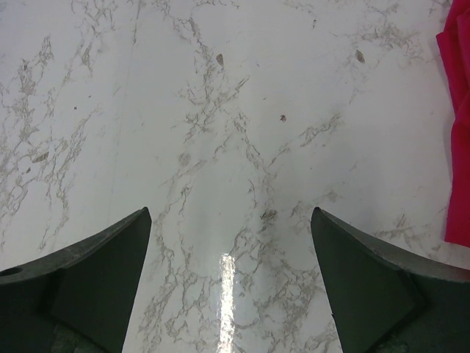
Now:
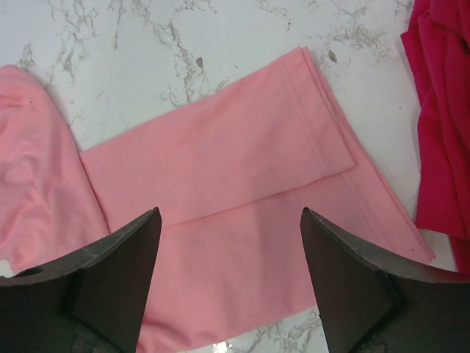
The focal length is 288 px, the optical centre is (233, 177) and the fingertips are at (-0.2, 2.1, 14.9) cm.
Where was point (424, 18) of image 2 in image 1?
[464, 18]
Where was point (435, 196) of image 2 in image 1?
[468, 209]
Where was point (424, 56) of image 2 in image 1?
[461, 59]
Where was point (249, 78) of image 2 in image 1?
[271, 77]
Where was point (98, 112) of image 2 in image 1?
[115, 107]
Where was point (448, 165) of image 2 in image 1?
out of view
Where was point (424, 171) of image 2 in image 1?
[456, 182]
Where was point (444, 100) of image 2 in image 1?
out of view
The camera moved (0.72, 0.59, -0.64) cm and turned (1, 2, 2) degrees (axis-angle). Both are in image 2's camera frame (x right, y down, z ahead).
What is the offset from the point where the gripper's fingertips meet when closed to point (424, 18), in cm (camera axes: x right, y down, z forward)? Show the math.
In image 1: (464, 18)
Lens distortion: small
Corrected for the turn = (464, 18) rotated by (-1, -2, -2) degrees = (441, 21)
Shift in x = 441 - 424 = 17 px
Pixels from centre = 441 - 233 = 208 px
Depth = (focal length * move right - pixels from centre * move ahead) / shift = (288 * 0.72 - 208 * (-0.64)) / 17 = (207.36 - (-133.12)) / 17 = 340.48 / 17 = 20.0 cm
Right of the camera ≈ 13.5 cm
Down from the camera ≈ -11.1 cm
From the fingertips = (right, down, depth) - fingertips = (13.5, -11.1, 20.0) - (-0.2, 2.1, 14.9) = (13.7, -13.2, 5.1) cm
Between the fingers? no
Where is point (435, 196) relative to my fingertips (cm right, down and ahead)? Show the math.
In image 1: (468, 209)
Lens distortion: small
Corrected for the turn = (468, 209) rotated by (-1, -2, -2) degrees = (453, 205)
Shift in x = 453 - 435 = 18 px
Pixels from centre = 453 - 233 = 220 px
Depth = (focal length * move right - pixels from centre * move ahead) / shift = (288 * 0.72 - 220 * (-0.64)) / 18 = (207.36 - (-140.8)) / 18 = 348.16 / 18 = 19.3 cm
Right of the camera ≈ 13.7 cm
Down from the camera ≈ 1.3 cm
From the fingertips = (right, down, depth) - fingertips = (13.7, 1.3, 19.3) - (-0.2, 2.1, 14.9) = (13.9, -0.8, 4.4) cm
Between the fingers? no
